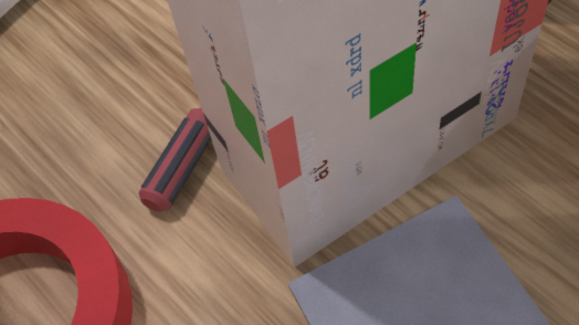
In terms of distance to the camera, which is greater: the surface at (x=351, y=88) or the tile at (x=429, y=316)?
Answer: tile at (x=429, y=316)
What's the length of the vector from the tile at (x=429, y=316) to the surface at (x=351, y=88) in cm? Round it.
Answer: 13
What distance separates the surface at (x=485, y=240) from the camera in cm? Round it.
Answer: 37
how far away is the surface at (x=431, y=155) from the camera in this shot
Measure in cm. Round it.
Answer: 38
